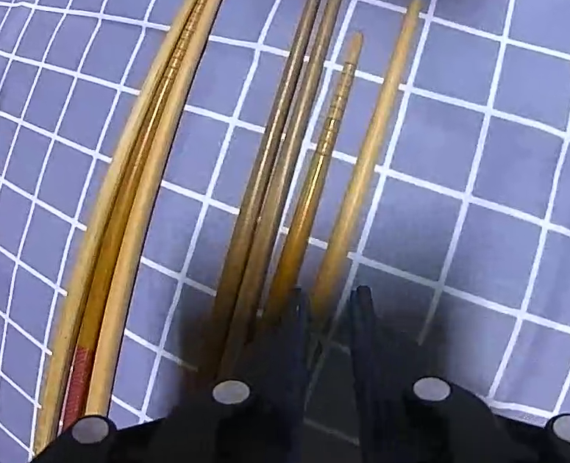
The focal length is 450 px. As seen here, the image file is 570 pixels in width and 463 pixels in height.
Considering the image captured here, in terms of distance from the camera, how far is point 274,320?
0.139m

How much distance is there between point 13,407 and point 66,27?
174 millimetres

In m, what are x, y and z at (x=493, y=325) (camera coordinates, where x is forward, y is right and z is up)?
(0.123, 0.061, -0.029)

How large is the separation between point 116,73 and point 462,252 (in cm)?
14.2

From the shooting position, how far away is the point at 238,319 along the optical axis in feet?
0.466

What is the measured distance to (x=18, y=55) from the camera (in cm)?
18.2

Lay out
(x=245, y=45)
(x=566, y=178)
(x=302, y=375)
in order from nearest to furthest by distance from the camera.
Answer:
(x=302, y=375) < (x=566, y=178) < (x=245, y=45)

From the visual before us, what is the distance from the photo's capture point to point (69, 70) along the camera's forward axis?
0.559 feet

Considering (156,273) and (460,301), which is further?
(156,273)

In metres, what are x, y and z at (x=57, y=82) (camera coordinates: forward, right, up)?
(0.172, -0.100, 0.062)

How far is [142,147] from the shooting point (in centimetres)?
15.2

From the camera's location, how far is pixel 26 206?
0.563ft

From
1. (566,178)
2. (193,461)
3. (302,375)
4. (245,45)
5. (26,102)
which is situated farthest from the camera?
(26,102)

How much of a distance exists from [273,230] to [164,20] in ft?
0.307

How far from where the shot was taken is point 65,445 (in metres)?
0.066

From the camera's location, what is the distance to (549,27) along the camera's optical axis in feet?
0.394

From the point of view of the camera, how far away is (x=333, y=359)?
0.135 metres

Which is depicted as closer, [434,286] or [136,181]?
[434,286]

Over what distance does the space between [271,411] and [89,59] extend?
15.8 cm

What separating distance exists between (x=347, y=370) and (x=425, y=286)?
0.035 m

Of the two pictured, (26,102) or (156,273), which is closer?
(156,273)

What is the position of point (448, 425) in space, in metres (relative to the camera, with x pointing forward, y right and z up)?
(0.070, 0.027, -0.034)

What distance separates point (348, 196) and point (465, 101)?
4.7 centimetres
